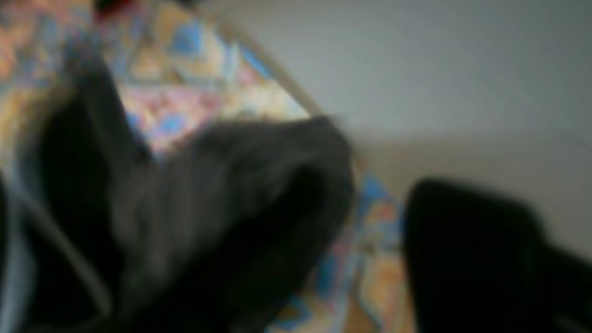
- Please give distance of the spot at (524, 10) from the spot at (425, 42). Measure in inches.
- ~2.0 inches
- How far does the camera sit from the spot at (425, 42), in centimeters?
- ~34.5 centimeters
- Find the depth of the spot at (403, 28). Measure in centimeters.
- ~35.7 centimeters
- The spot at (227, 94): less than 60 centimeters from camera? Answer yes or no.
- yes
